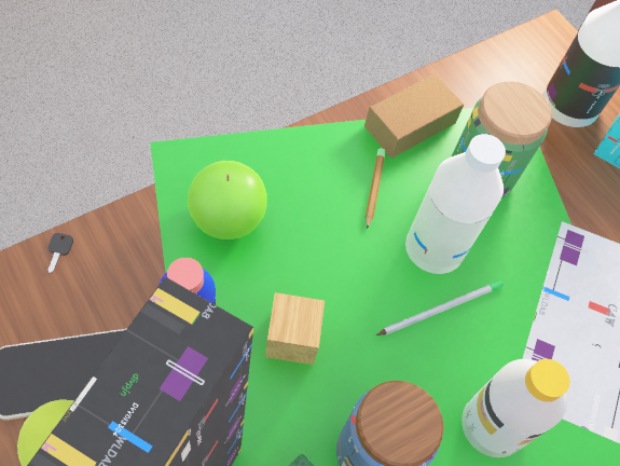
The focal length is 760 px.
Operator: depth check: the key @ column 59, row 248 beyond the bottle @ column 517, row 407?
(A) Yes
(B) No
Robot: (A) Yes
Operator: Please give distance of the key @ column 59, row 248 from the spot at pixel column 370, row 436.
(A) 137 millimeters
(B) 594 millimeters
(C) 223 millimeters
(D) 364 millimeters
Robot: (D) 364 millimeters
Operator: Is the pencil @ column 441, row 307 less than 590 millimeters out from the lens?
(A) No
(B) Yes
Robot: (A) No
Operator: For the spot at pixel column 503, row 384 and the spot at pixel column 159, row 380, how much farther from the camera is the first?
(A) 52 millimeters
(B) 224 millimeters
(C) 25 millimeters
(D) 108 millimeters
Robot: (B) 224 millimeters
